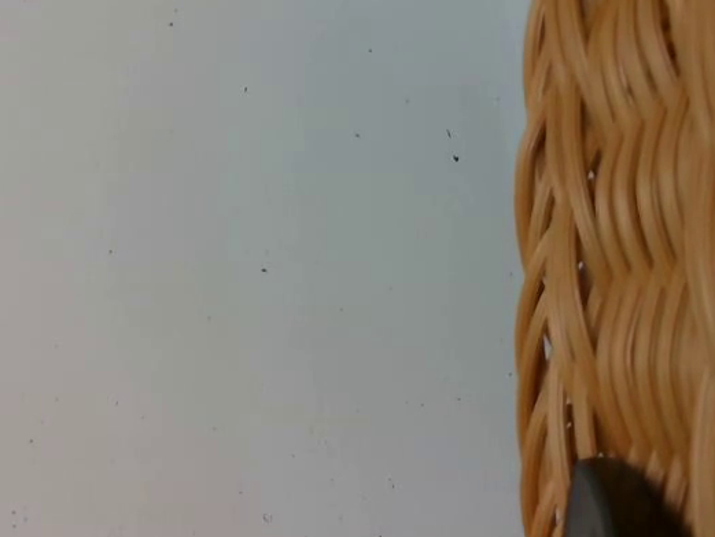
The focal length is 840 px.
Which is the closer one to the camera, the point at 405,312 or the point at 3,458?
the point at 3,458

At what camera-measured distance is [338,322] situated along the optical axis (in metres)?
0.299

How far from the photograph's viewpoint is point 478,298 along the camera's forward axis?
1.074ft

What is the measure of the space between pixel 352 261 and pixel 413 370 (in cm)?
4.6

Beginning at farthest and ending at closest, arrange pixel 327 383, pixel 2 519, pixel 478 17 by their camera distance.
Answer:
pixel 478 17 > pixel 327 383 > pixel 2 519

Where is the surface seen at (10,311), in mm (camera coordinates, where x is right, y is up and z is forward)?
(-104, -13, 252)

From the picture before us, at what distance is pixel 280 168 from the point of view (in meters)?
0.301

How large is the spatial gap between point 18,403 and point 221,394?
0.061 meters

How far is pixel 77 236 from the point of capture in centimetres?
26.5

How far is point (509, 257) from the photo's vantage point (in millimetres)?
337

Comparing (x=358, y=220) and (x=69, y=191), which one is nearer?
(x=69, y=191)

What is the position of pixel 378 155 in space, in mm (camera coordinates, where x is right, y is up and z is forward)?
(8, 43, 320)

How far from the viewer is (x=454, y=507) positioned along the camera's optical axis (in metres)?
0.305

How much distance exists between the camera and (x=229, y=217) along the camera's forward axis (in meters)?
0.288

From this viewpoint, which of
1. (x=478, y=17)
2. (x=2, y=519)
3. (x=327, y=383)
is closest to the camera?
(x=2, y=519)

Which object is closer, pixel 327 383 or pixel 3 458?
pixel 3 458

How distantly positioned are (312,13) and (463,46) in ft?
0.221

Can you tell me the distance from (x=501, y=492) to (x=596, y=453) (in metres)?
0.213

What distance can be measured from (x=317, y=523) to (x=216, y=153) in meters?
0.130

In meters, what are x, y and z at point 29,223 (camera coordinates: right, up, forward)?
(-0.101, 0.014, 0.260)

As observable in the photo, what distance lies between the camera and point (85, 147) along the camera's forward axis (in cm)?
27.2

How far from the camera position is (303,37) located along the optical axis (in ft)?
1.036

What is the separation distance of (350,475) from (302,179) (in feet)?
0.348
